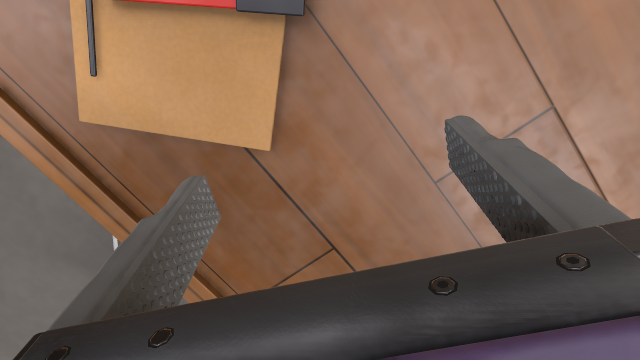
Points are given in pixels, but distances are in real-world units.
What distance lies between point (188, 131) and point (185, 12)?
11.5 centimetres

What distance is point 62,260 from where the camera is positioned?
146.1 cm

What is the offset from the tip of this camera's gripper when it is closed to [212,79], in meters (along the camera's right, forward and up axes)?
(-0.109, 0.209, 0.095)

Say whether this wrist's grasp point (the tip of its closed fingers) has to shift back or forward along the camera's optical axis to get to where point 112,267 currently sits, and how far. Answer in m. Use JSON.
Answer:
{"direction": "back", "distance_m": 0.062}

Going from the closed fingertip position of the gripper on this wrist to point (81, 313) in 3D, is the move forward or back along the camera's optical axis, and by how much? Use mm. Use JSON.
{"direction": "back", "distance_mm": 82}

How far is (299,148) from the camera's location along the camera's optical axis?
430 millimetres

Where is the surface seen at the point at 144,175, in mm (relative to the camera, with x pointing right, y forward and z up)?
(-195, 446, 5)

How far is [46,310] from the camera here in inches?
61.21

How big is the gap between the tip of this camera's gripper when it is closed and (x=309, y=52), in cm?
23.8

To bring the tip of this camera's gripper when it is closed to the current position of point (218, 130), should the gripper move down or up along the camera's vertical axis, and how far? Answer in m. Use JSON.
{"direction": "up", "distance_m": 0.047}

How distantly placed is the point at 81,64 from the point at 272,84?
0.614 ft

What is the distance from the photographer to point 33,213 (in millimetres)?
1385

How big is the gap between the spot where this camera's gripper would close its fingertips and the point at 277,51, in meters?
0.235

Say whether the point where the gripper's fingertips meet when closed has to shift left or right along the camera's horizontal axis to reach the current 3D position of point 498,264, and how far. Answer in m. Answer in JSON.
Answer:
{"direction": "right", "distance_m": 0.027}

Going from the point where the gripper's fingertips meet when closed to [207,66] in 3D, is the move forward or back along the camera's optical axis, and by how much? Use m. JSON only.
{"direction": "forward", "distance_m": 0.204}

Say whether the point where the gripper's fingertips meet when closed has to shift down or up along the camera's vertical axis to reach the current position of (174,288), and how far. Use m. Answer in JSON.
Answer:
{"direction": "down", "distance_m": 0.042}

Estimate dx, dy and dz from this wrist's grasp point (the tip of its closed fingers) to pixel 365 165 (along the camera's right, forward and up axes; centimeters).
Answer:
(4.7, 25.1, 1.2)

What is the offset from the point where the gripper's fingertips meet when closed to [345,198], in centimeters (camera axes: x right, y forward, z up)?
(2.6, 26.7, -2.5)

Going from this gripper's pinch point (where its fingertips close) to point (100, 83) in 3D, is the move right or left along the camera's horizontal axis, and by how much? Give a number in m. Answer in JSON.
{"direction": "left", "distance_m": 0.221}
